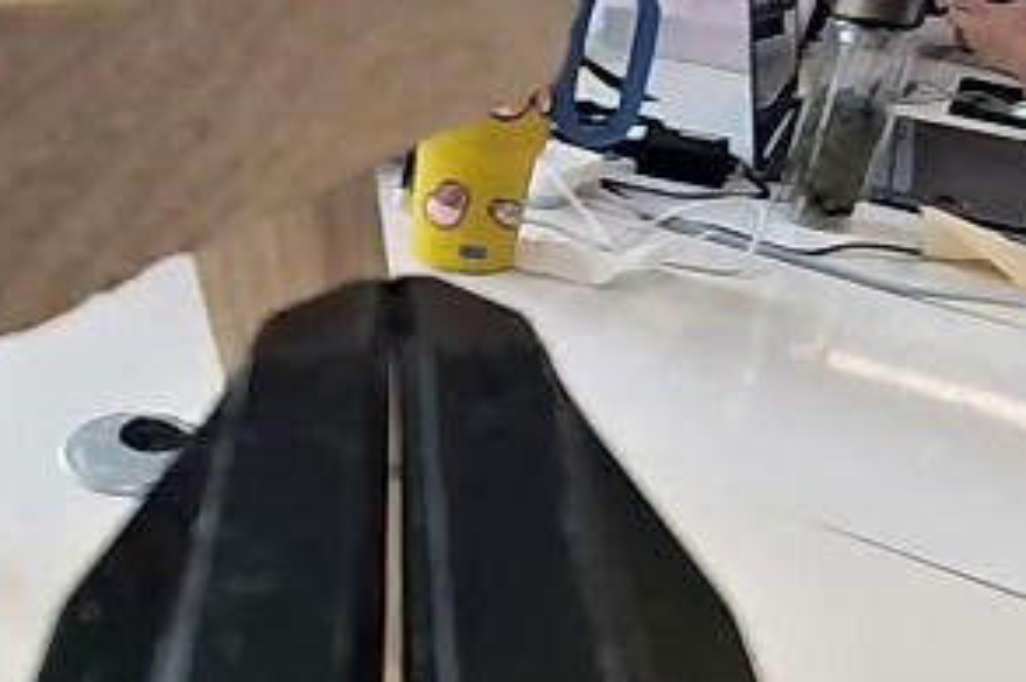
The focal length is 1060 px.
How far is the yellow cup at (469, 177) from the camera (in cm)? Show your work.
Real size ≈ 6.4 cm
Edges: (418, 170), (526, 186)
Size in pixels = √((526 − 418)² + (186 − 170)²) = 109 px
Distance from the camera = focal length × real size ÷ size in pixels = 1060 × 6.4 ÷ 109 = 62.2 cm
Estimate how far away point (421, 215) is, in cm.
65.2
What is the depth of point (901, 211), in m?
0.859
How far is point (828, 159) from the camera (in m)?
0.787
